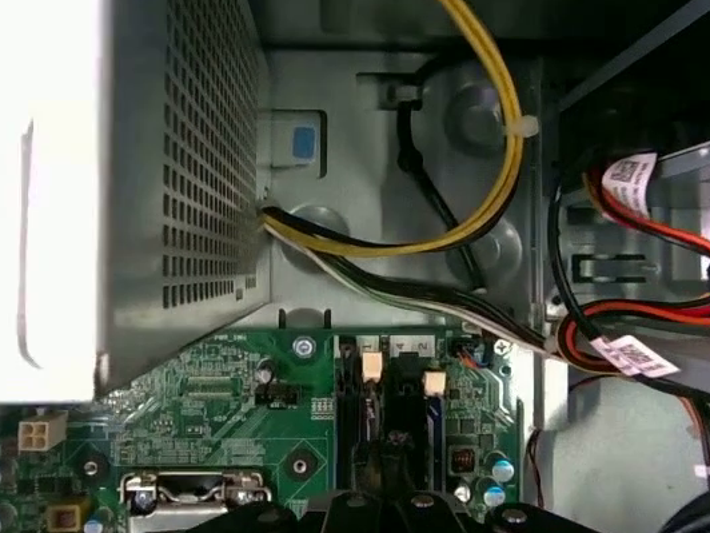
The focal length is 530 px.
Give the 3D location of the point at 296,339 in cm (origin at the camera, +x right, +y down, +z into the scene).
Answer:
(-2.1, 2.7, 19.2)

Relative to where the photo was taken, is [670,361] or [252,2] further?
[252,2]

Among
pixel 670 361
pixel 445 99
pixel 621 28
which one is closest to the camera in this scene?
pixel 670 361

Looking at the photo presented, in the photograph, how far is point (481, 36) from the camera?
0.409ft

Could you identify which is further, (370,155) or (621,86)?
(370,155)

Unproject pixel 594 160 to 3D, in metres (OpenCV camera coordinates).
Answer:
(0.070, -0.031, 0.155)

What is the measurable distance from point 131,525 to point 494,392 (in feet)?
0.455

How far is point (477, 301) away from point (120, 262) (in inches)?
6.04

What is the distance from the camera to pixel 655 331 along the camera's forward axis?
0.144m

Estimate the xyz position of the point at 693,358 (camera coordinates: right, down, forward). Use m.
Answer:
(0.076, 0.021, 0.120)

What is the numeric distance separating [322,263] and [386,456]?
71mm

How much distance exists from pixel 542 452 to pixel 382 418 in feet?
0.240

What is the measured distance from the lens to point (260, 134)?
0.576 ft

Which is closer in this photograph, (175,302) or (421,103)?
(175,302)

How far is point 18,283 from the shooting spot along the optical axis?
0.051 meters

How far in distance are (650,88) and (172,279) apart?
0.138 m

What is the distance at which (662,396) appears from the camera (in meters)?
0.216

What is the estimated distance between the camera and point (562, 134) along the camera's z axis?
0.651 feet

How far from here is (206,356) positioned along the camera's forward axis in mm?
192

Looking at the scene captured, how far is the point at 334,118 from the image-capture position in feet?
0.677

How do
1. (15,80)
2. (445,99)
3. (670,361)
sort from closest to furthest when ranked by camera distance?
(15,80)
(670,361)
(445,99)

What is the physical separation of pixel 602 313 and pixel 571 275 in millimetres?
45

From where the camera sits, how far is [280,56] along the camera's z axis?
0.205 metres
